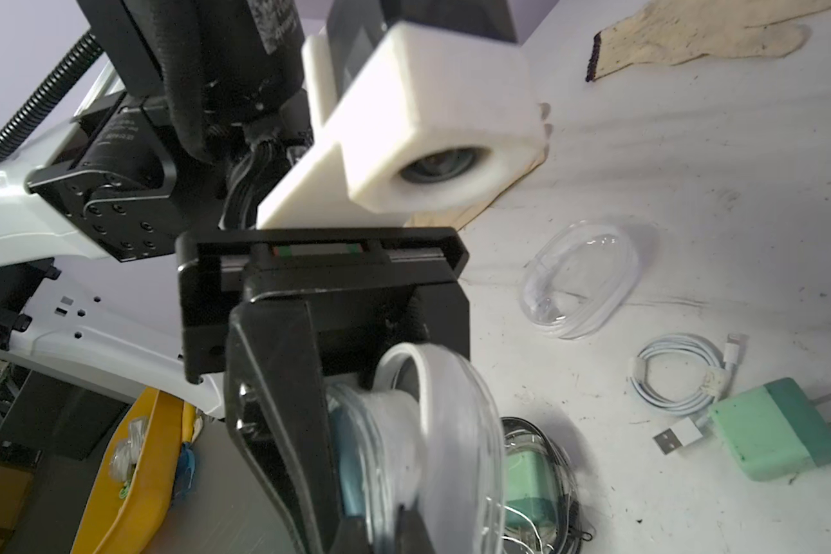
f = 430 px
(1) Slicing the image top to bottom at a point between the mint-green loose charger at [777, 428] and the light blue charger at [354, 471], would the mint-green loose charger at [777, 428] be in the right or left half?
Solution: right
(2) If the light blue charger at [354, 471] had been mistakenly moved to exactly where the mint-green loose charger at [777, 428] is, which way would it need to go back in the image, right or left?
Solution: left
